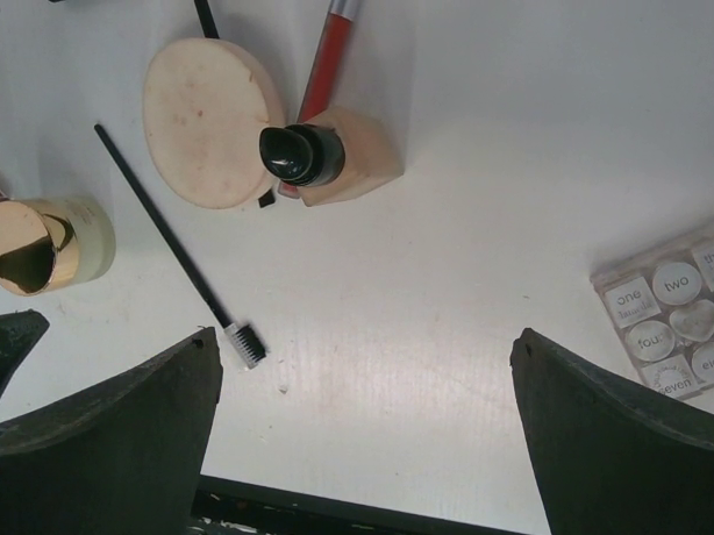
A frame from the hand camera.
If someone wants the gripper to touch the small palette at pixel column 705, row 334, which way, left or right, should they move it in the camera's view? Right.
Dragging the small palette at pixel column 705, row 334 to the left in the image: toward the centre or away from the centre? Toward the centre.
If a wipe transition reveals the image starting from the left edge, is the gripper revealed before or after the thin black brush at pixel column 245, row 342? After.
